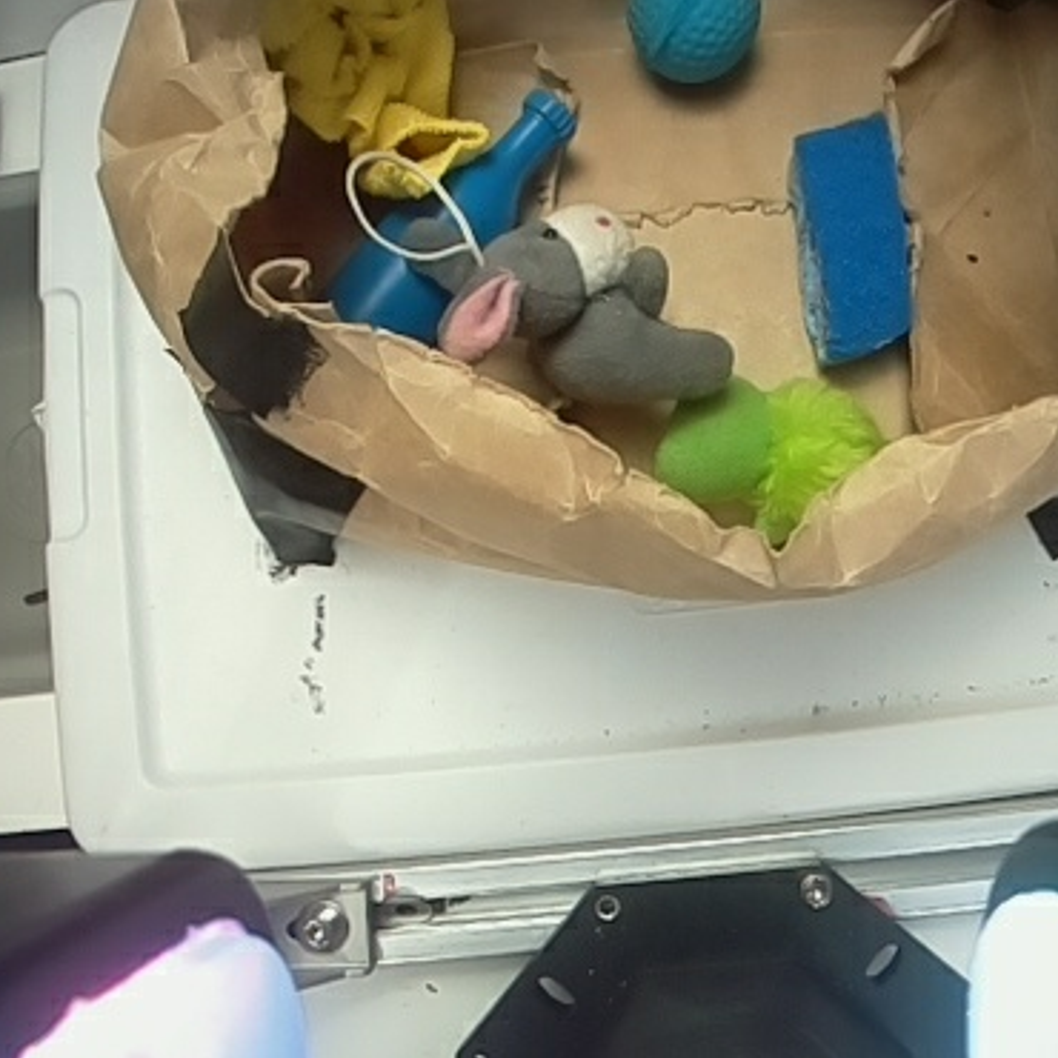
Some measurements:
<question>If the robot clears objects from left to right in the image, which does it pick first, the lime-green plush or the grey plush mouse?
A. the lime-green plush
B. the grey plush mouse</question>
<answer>B. the grey plush mouse</answer>
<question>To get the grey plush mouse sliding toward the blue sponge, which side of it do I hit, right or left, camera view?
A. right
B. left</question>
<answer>B. left</answer>
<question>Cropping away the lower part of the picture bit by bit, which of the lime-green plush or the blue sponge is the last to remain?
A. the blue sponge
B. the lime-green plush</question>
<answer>A. the blue sponge</answer>
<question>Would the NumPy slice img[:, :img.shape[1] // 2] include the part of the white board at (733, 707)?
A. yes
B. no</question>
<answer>B. no</answer>
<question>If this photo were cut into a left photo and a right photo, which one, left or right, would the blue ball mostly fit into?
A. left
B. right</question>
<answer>B. right</answer>
